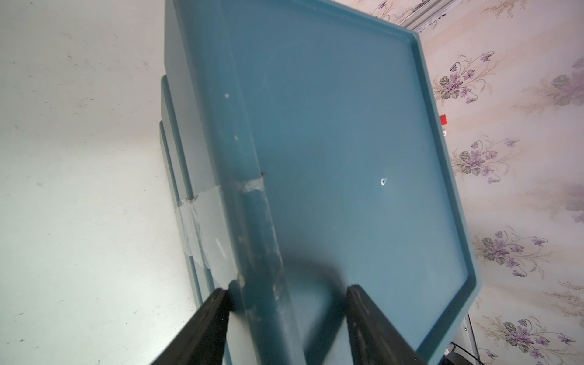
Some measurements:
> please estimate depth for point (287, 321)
7.0 cm
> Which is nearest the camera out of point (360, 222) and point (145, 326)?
point (360, 222)
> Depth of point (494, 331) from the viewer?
60.9 cm
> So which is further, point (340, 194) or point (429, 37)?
point (429, 37)
